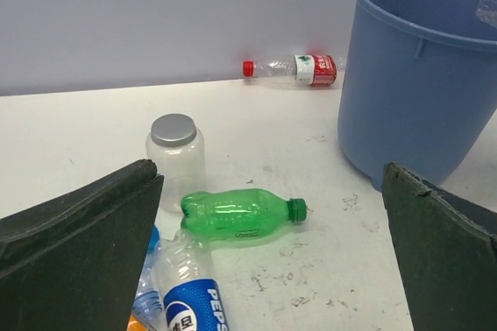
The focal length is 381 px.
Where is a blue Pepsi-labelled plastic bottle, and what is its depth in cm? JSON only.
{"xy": [189, 296], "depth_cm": 37.4}
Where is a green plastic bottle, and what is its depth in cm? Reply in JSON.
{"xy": [237, 215], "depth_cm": 46.7}
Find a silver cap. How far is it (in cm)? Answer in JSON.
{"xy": [173, 128], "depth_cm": 45.8}
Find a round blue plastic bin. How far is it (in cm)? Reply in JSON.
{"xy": [428, 86], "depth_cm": 43.8}
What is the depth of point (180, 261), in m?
0.410
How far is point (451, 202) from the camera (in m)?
0.099
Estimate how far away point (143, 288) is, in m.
0.397
